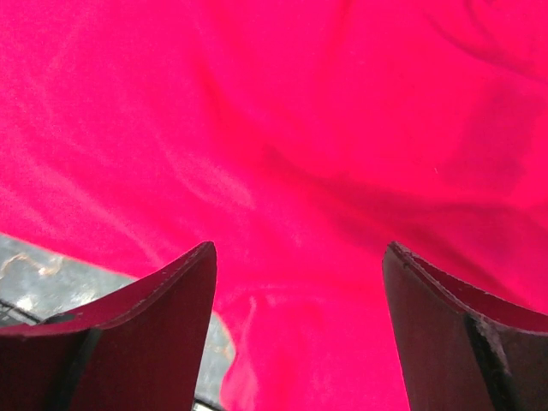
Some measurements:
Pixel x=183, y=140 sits 22 cm from the camera.
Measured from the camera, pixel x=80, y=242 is 28 cm away.
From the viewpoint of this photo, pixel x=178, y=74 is 22 cm away.
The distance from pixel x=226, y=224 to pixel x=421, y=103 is 12 cm.
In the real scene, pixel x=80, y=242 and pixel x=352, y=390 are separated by 21 cm, point to point.
